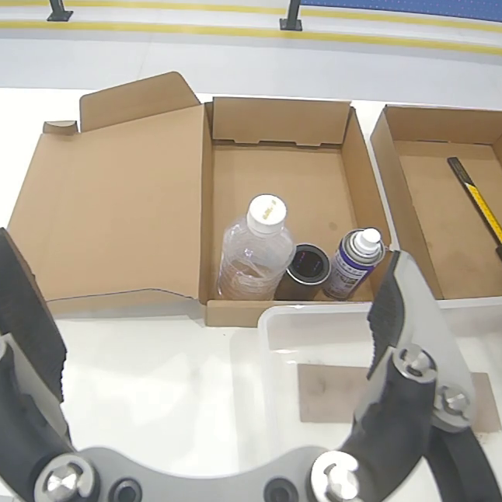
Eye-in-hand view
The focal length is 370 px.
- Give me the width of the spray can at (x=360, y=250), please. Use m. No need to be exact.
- 0.04 meters
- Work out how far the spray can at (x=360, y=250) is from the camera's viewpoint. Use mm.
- 369 millimeters
